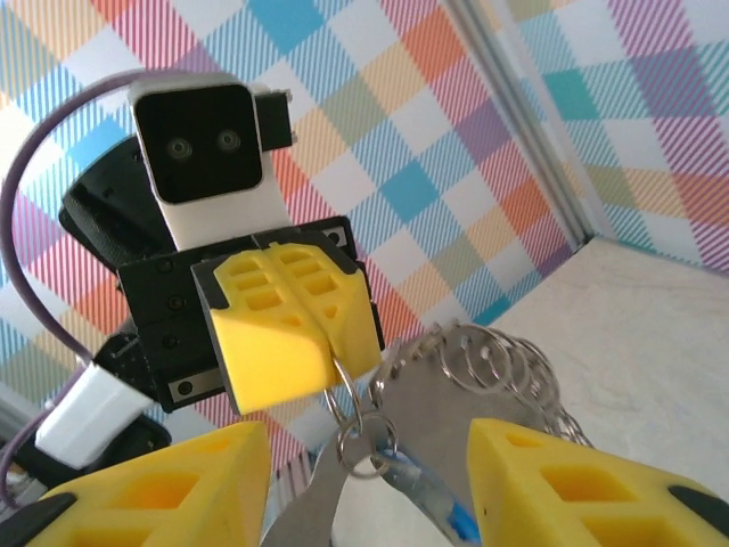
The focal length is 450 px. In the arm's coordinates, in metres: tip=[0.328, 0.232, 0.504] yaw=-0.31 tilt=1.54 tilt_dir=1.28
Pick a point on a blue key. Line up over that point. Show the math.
Blue key: at (441, 501)
Where the gripper would land: below the picture
Error right in the picture ≈ -0.006 m
Error up in the picture ≈ 0.019 m
Picture right, in the arm's axes = (cos(yaw), sin(yaw)) = (cos(-0.31), sin(-0.31)) = (0.952, -0.305)
Picture up, in the arm's axes = (-sin(yaw), cos(yaw)) = (0.305, 0.952)
Move = error right × picture right + error up × picture up = -0.006 × (0.952, -0.305) + 0.019 × (0.305, 0.952) = (0.000, 0.020) m
Target = tip + move = (0.328, 0.232) + (0.000, 0.020) = (0.328, 0.252) m
Length of the move = √(0.000² + 0.020²) = 0.02000 m
Already lined up (within 0.02 m)? 0.02000 ≥ 0.02, so no
